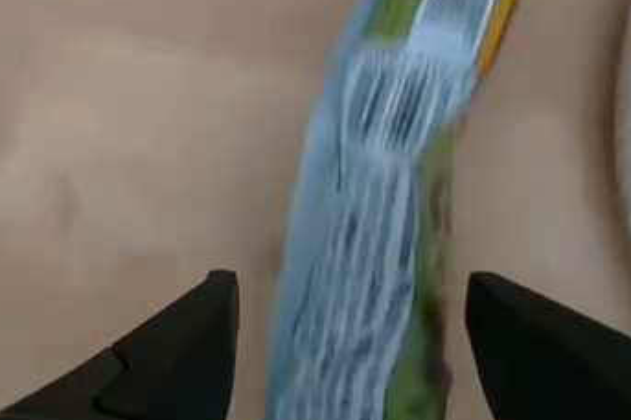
hand-frame displacement to the granola bar at (378,209) (cm; positive means right and down and forward) ... (0.3, -1.9, -0.7)
